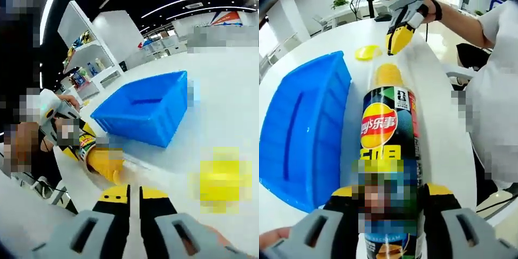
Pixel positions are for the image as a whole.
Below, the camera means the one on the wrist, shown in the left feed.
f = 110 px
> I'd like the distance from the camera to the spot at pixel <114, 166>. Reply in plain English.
The spot at pixel <114, 166> lies at roughly 6.4 inches from the camera.
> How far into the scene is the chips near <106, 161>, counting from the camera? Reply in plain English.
Looking through the camera, the chips near <106, 161> is about 6.4 inches away.
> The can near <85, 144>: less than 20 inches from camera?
yes
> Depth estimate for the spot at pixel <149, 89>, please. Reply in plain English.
The distance between the lens and the spot at pixel <149, 89> is 12.4 inches.
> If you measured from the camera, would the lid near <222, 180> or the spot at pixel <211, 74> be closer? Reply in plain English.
Weighing the lid near <222, 180> against the spot at pixel <211, 74> for camera distance, the nearer is the lid near <222, 180>.
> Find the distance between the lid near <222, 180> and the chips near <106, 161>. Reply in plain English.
distance from the lid near <222, 180> to the chips near <106, 161> is roughly 6.4 inches
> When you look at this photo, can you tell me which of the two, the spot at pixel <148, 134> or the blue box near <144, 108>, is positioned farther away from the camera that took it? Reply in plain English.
Of the spot at pixel <148, 134> and the blue box near <144, 108>, the more remote from the camera is the blue box near <144, 108>.
